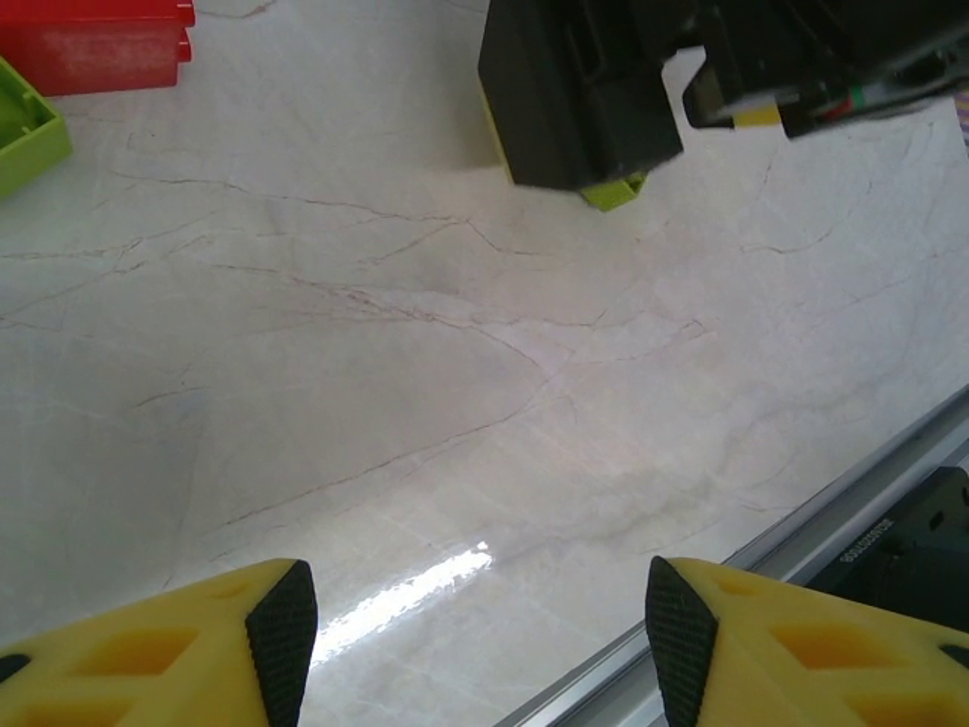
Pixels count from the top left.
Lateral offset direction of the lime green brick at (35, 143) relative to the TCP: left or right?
Left
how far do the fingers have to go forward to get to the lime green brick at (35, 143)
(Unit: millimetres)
73 mm
